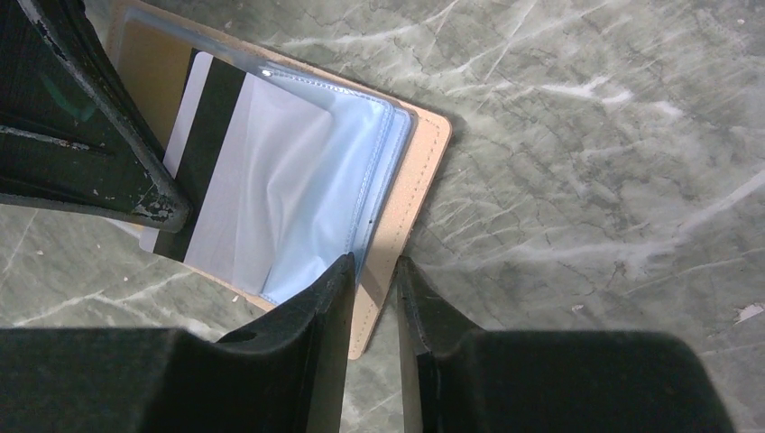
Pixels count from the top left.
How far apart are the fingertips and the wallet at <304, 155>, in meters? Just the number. 0.049
